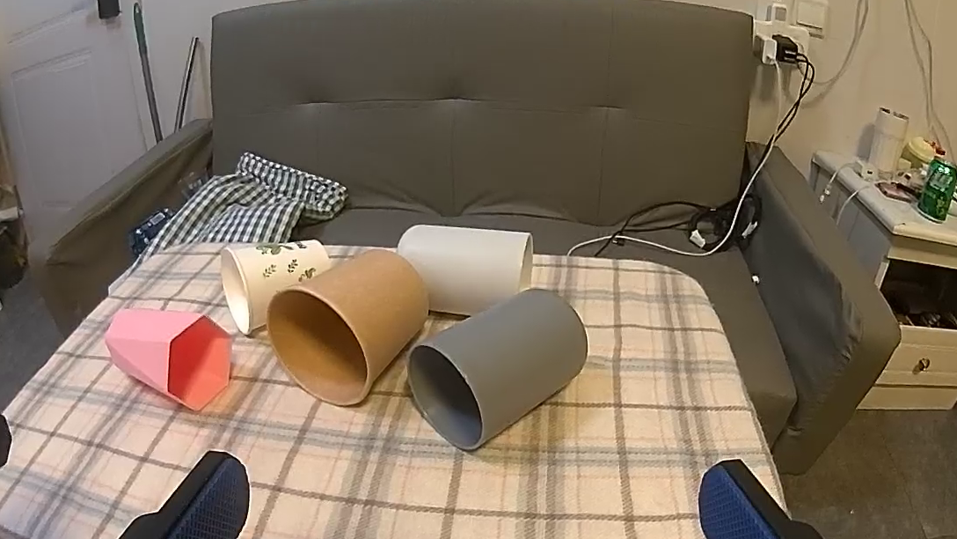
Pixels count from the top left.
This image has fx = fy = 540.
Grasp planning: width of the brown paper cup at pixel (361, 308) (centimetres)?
7.5
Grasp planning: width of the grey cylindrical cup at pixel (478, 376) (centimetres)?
6.6
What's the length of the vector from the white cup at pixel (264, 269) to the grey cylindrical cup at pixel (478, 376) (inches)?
8.2
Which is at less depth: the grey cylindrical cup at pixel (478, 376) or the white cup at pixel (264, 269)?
grey cylindrical cup
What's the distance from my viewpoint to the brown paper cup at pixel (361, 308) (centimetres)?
33.1
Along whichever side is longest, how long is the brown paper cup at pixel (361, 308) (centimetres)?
11.5
